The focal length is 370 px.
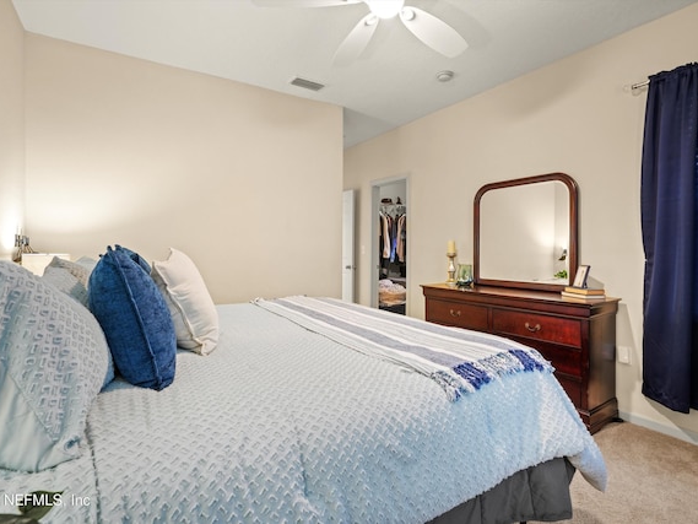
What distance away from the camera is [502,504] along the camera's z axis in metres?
1.29

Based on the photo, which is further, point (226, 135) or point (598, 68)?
point (226, 135)

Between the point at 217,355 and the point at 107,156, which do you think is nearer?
the point at 217,355

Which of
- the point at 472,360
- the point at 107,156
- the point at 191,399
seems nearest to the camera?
the point at 191,399

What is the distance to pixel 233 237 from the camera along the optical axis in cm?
341

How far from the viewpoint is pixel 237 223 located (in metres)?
3.42

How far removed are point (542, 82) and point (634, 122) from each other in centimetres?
83

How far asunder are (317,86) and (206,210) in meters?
1.53

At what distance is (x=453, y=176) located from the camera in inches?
153

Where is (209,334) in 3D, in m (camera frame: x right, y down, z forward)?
(-0.60, 0.31, 1.59)

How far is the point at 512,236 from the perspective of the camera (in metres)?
3.35

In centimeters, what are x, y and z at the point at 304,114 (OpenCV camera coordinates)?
(-45, -150, 377)

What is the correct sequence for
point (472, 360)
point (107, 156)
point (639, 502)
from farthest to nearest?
point (107, 156) → point (639, 502) → point (472, 360)

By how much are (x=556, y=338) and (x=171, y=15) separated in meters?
3.36

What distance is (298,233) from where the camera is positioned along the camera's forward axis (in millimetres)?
3755

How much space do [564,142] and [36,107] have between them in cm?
396

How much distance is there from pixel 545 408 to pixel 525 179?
93.4 inches

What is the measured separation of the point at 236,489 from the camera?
796 millimetres

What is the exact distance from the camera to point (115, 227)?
9.59 ft

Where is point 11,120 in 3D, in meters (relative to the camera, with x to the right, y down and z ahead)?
(-2.07, -0.87, 2.27)

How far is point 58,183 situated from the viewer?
2.73 m

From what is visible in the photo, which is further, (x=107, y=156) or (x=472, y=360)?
(x=107, y=156)

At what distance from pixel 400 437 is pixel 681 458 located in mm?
2192
